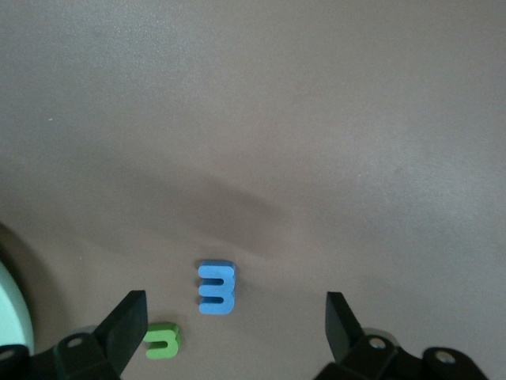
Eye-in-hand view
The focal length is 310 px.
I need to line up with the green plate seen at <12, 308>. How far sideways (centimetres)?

Left: 13.6 cm

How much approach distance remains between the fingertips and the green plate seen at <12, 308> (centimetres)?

1.8 cm

